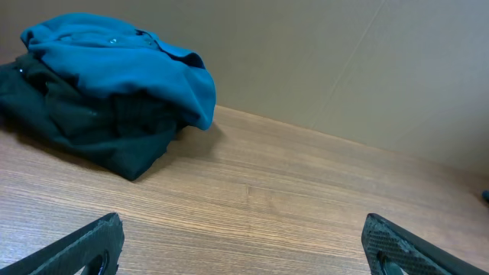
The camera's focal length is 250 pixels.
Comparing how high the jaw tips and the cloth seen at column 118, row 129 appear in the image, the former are lower.
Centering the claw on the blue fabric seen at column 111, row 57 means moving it 6.9 in left and 1.0 in up.
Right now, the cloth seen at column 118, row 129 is 11.2 in from the gripper tips.
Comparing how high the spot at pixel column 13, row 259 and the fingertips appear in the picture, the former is lower.
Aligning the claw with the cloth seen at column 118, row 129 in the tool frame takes 6.5 in left and 2.4 in down.
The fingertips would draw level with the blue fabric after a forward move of 10.3 in.
